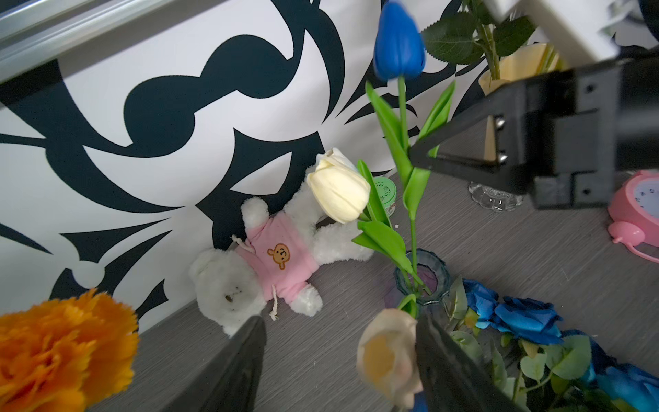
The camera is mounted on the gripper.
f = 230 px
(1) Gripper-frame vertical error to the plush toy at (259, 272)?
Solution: Down by 18.5cm
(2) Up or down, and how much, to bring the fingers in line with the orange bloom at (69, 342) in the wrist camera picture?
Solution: Down by 2.2cm
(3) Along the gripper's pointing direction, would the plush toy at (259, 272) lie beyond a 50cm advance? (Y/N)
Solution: N
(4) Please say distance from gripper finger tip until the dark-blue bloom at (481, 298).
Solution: Approximately 30.2cm
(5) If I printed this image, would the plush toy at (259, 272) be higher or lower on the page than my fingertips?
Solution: Higher
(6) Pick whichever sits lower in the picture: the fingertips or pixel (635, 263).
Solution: The fingertips
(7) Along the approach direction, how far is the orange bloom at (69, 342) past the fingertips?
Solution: Approximately 0.9cm
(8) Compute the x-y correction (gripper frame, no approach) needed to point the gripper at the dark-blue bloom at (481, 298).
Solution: Right by 19.8cm, down by 16.5cm
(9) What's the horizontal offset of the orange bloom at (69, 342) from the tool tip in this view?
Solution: Left by 13.0cm
